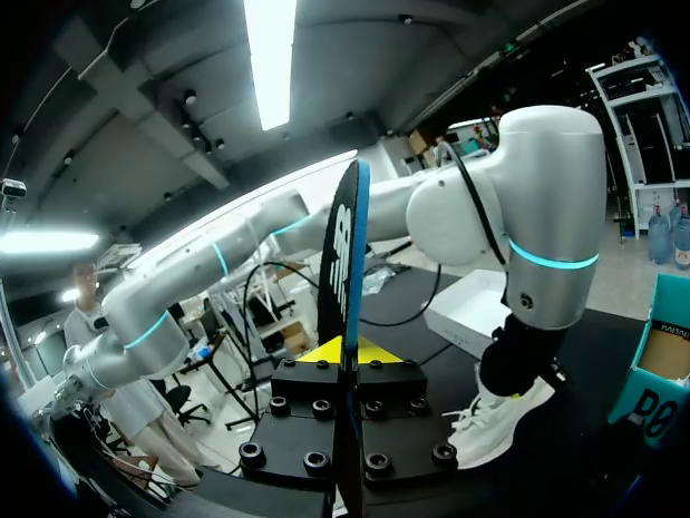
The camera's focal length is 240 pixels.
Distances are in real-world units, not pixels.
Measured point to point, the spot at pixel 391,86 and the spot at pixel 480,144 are 2.3 m apart.
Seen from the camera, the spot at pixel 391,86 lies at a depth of 3.7 m.
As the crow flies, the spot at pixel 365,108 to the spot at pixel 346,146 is 1.0 m.
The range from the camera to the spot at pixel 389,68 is 3.0 m.
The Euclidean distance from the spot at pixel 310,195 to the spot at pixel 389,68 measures 3.0 m.
